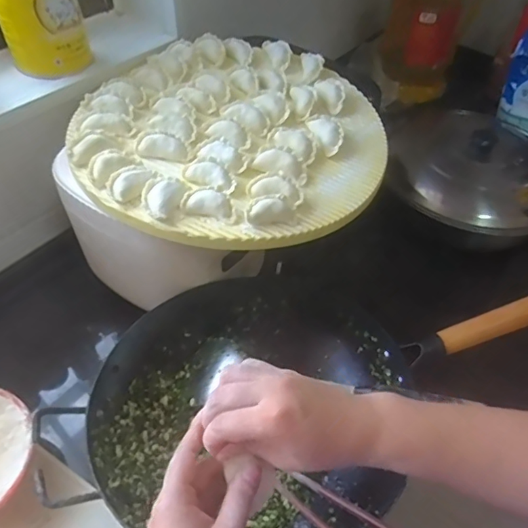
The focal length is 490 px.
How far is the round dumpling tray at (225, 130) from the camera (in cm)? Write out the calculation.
Endpoints: (67, 127), (387, 158)
Physical span ≈ 40.6 cm
Span in the image = sqrt((387 - 67)^2 + (158 - 127)^2) = 321 px
Depth = focal length * physical span / span in the image = 490 * 40.6 / 321 = 62.0 cm
